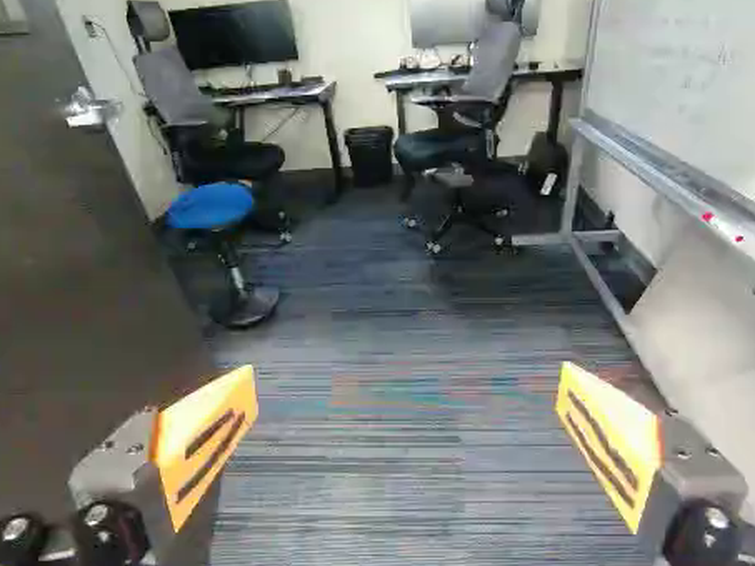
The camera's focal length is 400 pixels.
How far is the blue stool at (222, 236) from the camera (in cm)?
162.7
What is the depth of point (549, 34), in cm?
272.9
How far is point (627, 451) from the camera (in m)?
0.128
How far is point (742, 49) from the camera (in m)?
0.818
